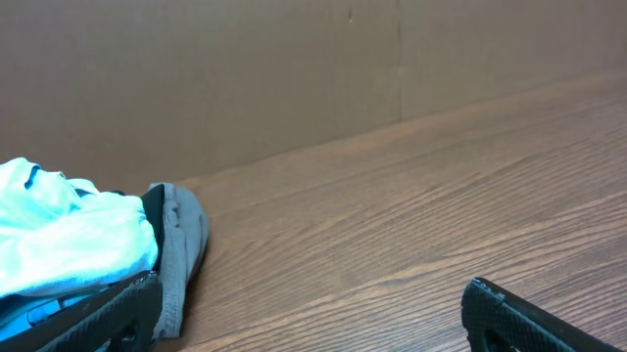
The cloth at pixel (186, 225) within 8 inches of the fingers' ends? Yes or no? No
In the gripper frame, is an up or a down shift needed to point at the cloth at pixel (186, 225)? Down
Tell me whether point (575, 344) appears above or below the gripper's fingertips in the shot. Below
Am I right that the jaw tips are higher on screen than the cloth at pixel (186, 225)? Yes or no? No
